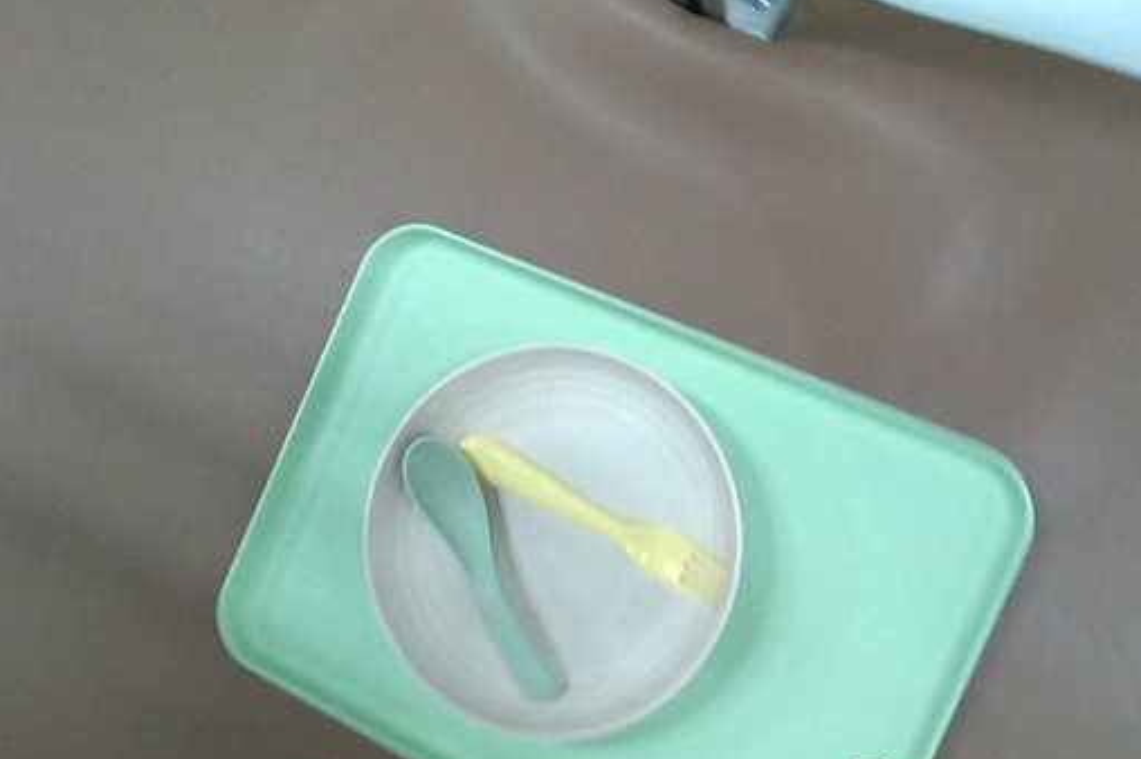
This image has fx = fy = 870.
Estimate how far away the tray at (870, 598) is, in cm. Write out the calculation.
Physical size ≈ 37.7 cm
Opposite edges: (289, 438), (941, 734)
Size in pixels = sqrt((941 - 289)^2 + (734 - 438)^2) = 716 px
Depth = focal length * physical size / size in pixels = 870 * 37.7 / 716 = 45.8 cm
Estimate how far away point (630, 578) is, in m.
0.446
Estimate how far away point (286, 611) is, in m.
0.484
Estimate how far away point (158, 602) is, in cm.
50.3
